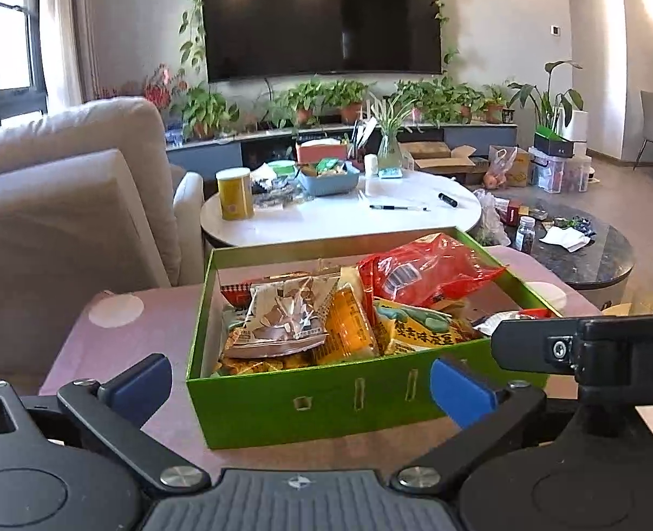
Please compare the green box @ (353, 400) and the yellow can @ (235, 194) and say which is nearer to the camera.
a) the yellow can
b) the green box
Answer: b
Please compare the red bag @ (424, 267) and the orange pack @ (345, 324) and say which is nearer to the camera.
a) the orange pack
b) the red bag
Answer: a
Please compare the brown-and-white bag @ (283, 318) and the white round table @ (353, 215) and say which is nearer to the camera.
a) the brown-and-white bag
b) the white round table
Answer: a
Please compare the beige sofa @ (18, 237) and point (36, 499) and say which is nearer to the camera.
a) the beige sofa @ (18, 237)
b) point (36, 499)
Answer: b
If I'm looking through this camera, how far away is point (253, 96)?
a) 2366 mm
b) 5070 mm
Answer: a
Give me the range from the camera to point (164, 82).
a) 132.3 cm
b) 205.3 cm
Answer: b
